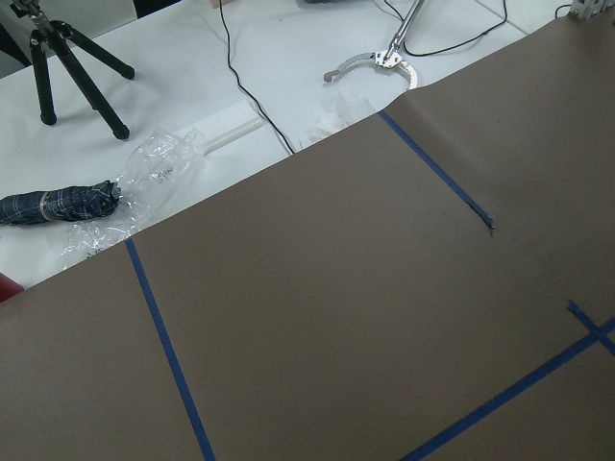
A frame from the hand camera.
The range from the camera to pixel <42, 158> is 0.857m.
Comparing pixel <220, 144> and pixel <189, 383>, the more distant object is pixel <220, 144>.
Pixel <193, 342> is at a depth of 0.510m.
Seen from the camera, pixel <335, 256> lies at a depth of 0.545m.
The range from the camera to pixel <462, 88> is 0.665m.
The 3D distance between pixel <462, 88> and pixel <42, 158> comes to 0.768m.
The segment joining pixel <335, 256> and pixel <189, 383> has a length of 0.219m.
